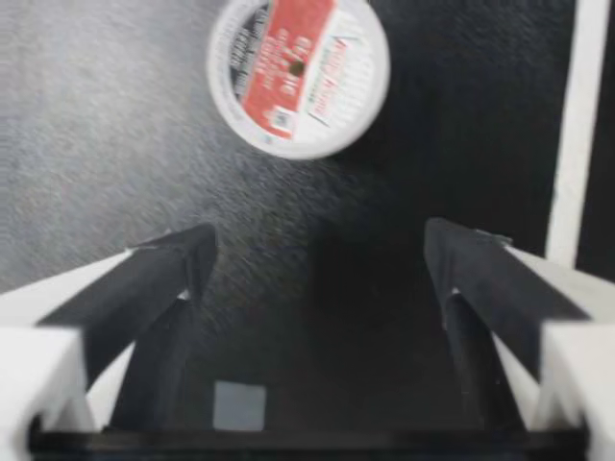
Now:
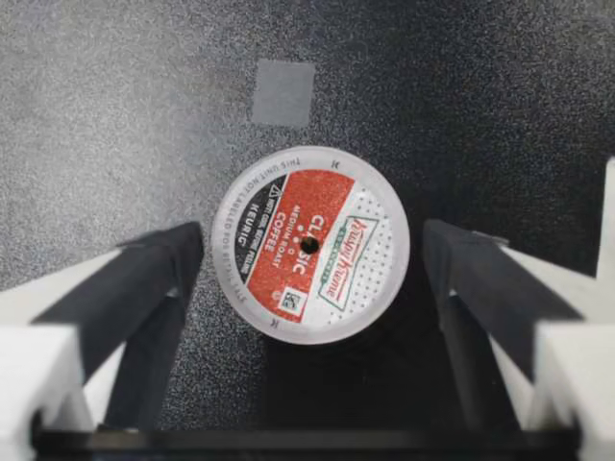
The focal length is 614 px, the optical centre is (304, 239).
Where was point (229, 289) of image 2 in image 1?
[226, 109]
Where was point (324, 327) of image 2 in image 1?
[313, 143]
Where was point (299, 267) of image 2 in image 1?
[288, 88]
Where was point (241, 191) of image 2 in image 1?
[231, 16]
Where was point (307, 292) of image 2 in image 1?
[296, 111]
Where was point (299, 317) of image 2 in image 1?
[290, 134]
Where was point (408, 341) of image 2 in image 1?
[393, 164]
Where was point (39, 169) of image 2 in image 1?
[39, 14]
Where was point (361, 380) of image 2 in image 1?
[351, 201]
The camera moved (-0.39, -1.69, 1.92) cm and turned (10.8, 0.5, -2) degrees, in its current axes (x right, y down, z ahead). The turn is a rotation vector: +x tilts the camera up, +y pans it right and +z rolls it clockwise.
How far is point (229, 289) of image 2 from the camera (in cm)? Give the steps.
In image 1: (226, 109)
Lens distortion: small
Corrected for the turn = (226, 109) rotated by (-10.8, -0.5, 2) degrees = (225, 224)
Shift in y = 224 - 289 = -65 px
Pixels from centre = 224 - 239 = -15 px
Depth = (focal length * move down - pixels from centre * move ahead) / shift = (614 * (-1.69) - (-15) * 1.92) / (-65) = (-1037.66 - (-28.8)) / (-65) = -1008.86 / (-65) = 15.5 cm
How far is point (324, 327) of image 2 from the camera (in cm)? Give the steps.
In image 1: (313, 143)
Lens distortion: small
Corrected for the turn = (313, 143) rotated by (-10.8, -0.5, 2) degrees = (309, 260)
Shift in y = 260 - 327 = -67 px
Pixels from centre = 260 - 239 = 21 px
Depth = (focal length * move down - pixels from centre * move ahead) / shift = (614 * (-1.69) - 21 * 1.92) / (-67) = (-1037.66 - 40.32) / (-67) = -1077.98 / (-67) = 16.1 cm
